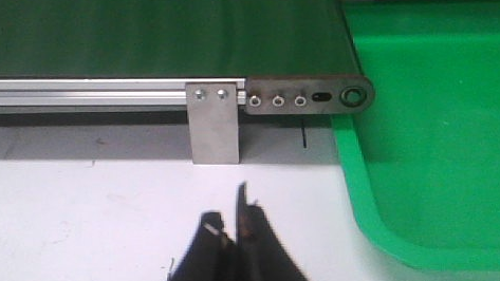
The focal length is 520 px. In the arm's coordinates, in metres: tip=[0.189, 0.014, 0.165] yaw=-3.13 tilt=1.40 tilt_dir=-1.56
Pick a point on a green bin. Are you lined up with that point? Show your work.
Green bin: at (460, 131)
Where the gripper would land if lowered straight down: below the picture
Error right in the picture: about 0.163 m
Error up in the picture: about 0.240 m
Picture right, in the arm's axes = (cos(yaw), sin(yaw)) = (cos(-3.13), sin(-3.13)) = (-1.000, -0.012)
Picture up, in the arm's axes = (-sin(yaw), cos(yaw)) = (0.012, -1.000)
Move = error right * picture right + error up * picture up = 0.163 * (-1.000, -0.012) + 0.240 * (0.012, -1.000) = (-0.160, -0.242) m
Target = tip + move = (0.189, 0.014) + (-0.160, -0.242) = (0.029, -0.228) m
Length of the move = sqrt((-0.160)^2 + (-0.242)^2) = 0.290 m
Lined up (within 0.02 m)? 0.290 >= 0.02, so no
